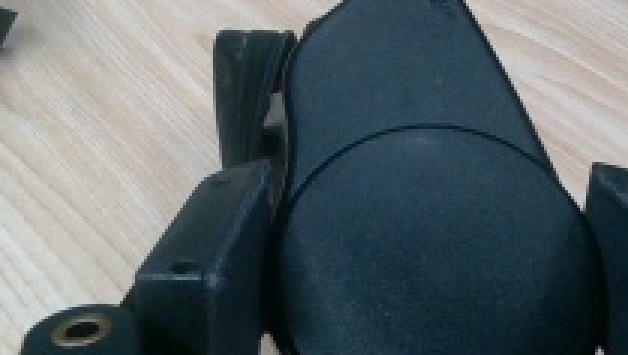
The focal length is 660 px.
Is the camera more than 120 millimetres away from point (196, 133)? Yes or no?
yes
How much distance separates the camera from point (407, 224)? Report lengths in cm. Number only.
9.1
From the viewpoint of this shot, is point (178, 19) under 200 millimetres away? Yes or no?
no
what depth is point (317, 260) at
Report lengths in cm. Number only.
9.1
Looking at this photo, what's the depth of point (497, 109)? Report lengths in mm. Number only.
104
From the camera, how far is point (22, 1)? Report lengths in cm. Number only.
35.4
